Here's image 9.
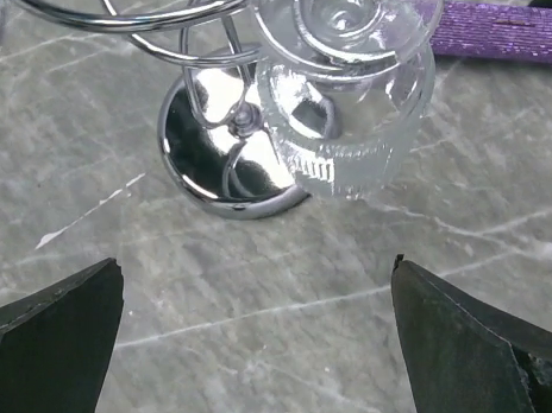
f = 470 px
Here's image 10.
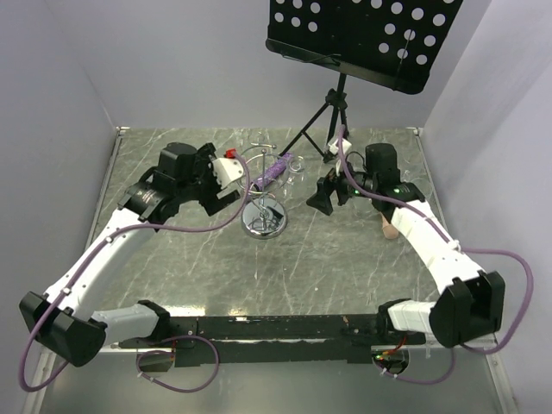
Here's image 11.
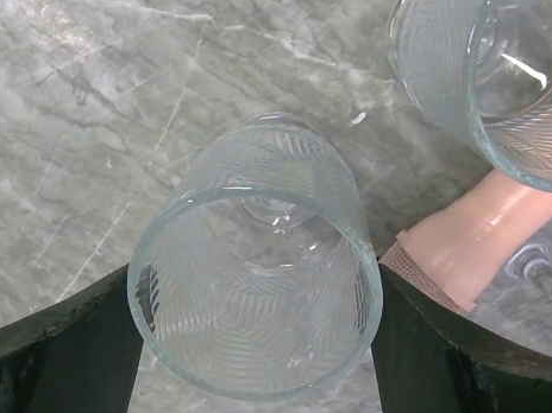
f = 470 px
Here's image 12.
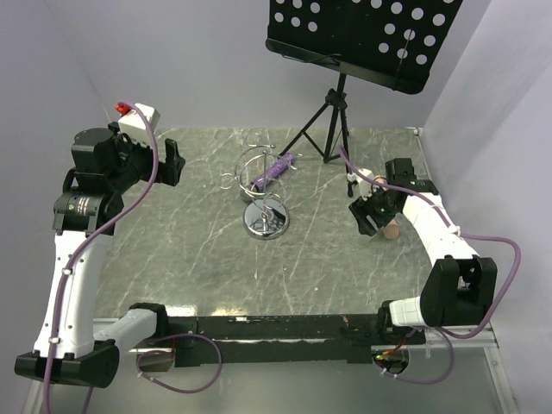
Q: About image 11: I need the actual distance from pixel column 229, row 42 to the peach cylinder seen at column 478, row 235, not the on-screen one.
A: 14.3 centimetres
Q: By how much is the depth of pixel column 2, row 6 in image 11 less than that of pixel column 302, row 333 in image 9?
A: 13.8 centimetres
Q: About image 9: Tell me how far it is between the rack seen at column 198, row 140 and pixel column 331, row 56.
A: 23.8 centimetres
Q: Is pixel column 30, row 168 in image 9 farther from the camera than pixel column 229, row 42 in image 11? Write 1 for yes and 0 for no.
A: 1
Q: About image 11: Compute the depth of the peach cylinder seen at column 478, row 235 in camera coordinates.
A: 21.2 centimetres
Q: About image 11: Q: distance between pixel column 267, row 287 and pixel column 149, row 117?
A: 10.5 centimetres
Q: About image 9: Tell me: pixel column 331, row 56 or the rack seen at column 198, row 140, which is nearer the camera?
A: pixel column 331, row 56
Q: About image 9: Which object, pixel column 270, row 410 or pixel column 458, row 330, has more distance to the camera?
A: pixel column 270, row 410
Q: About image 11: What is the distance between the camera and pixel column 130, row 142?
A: 23.2 centimetres
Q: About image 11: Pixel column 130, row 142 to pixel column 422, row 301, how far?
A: 17.2 centimetres
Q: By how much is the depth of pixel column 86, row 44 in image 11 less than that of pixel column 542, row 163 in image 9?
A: 13.8 centimetres
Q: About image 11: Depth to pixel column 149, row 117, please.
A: 22.7 centimetres
